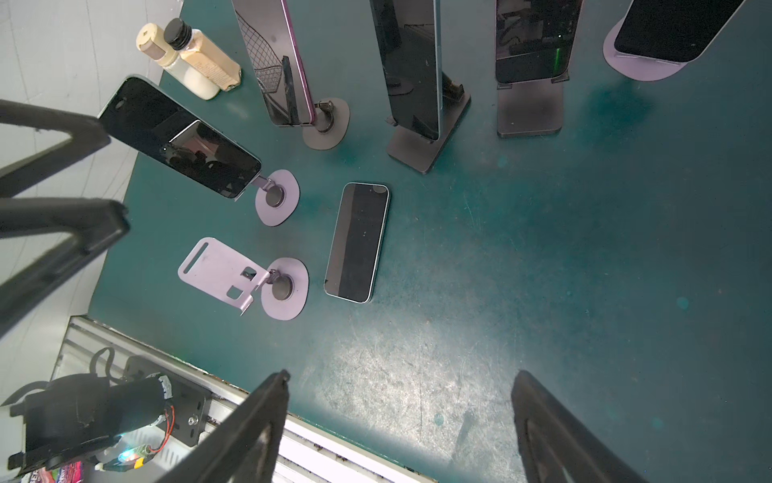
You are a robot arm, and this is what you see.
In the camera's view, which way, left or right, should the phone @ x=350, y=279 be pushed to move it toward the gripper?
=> right
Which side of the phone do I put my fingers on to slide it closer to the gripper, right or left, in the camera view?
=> left
